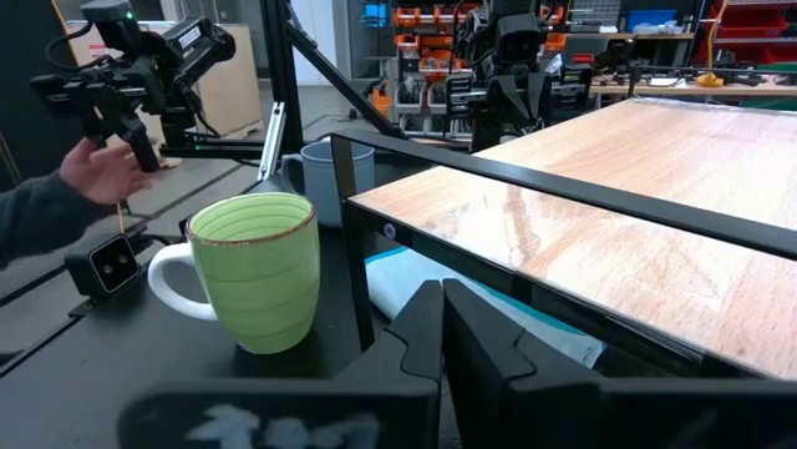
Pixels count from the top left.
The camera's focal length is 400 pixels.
required lateral move for the green mug:
left
fingertips to the green mug along approach axis (meters):
0.14
